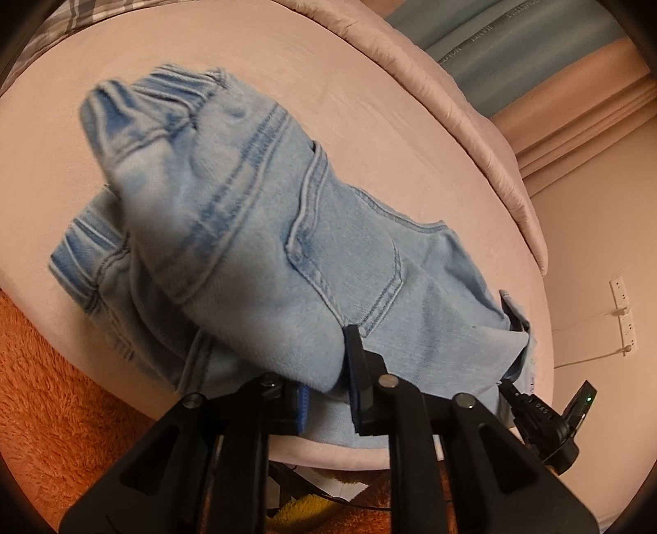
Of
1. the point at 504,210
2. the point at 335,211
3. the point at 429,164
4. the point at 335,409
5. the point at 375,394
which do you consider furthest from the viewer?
the point at 504,210

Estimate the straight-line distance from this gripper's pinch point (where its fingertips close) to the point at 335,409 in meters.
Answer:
0.047

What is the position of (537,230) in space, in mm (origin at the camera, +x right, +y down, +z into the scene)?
(840, -154, 762)

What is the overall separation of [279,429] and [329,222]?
0.117 m

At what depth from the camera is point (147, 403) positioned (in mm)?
79

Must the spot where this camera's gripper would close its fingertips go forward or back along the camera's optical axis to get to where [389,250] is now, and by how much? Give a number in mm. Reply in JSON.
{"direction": "forward", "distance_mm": 55}

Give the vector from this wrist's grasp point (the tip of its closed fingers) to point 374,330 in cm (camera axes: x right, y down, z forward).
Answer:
(3.0, 0.6, 3.2)

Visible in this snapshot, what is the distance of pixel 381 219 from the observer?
198 millimetres

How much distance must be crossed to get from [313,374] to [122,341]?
0.085 meters

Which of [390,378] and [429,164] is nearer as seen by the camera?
[390,378]

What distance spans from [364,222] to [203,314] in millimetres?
125

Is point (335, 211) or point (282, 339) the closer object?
point (282, 339)

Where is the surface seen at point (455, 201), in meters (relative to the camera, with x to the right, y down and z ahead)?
(0.210, -0.111, 0.376)

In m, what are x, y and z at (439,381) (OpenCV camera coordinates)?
(0.093, 0.096, 0.187)

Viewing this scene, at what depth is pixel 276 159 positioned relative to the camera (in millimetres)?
124

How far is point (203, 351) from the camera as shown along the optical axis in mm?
92

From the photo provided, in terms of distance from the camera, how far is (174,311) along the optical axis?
3.52 inches

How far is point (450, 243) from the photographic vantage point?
243 millimetres

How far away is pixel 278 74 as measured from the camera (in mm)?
230

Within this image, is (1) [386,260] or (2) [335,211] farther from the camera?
(1) [386,260]

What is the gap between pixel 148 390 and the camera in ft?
0.269

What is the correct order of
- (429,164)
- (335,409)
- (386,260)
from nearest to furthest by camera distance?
(335,409), (386,260), (429,164)

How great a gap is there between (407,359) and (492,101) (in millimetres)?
1589

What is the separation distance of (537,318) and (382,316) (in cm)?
71.0

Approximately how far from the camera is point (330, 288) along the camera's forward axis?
0.145 metres

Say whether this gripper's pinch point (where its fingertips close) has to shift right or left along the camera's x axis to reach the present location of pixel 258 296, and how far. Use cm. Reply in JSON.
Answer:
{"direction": "left", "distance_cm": 2.6}

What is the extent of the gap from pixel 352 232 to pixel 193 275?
108mm
